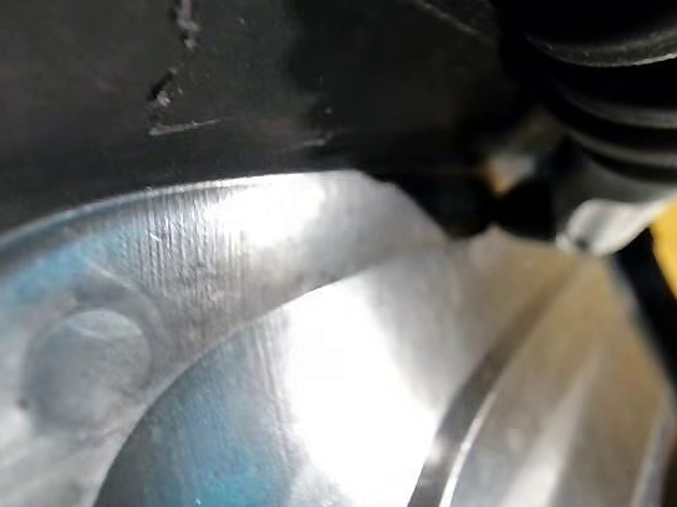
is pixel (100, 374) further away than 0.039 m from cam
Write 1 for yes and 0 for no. 1
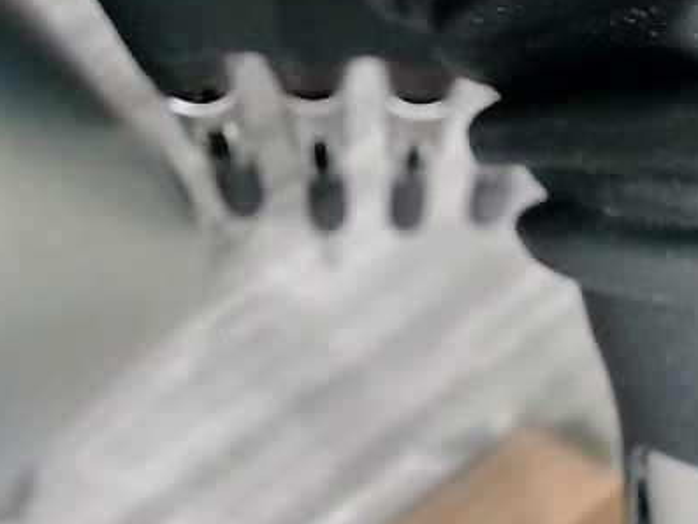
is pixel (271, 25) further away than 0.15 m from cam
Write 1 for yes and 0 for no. 0
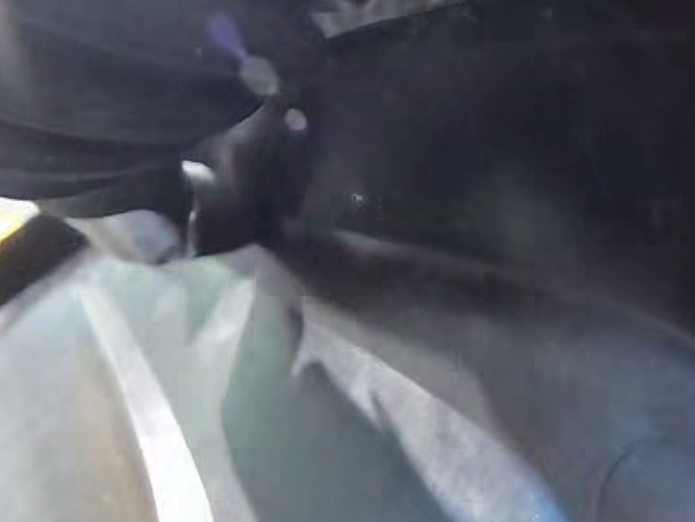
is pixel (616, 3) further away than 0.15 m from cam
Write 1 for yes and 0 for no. 0
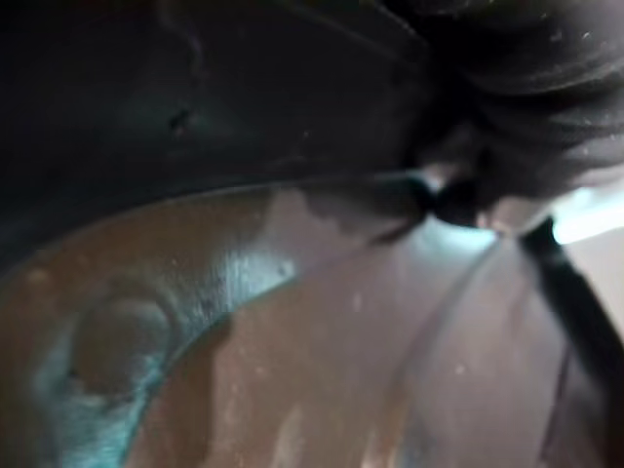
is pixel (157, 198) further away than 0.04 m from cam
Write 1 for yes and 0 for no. 1
